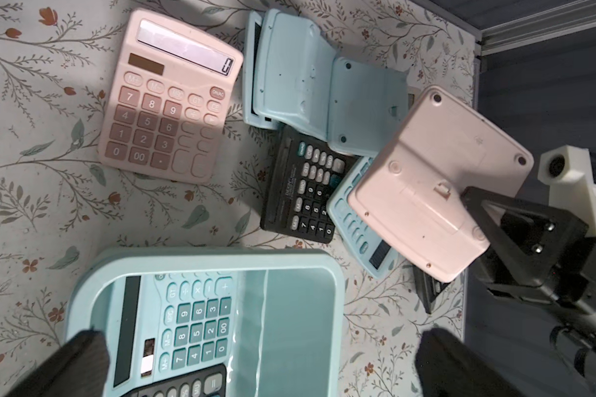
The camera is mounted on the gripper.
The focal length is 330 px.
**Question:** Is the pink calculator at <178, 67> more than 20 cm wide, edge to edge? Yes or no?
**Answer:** No.

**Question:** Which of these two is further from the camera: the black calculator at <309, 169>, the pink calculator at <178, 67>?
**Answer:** That's the black calculator.

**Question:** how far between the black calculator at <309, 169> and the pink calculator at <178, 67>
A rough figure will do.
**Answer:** Estimated: 8 in.

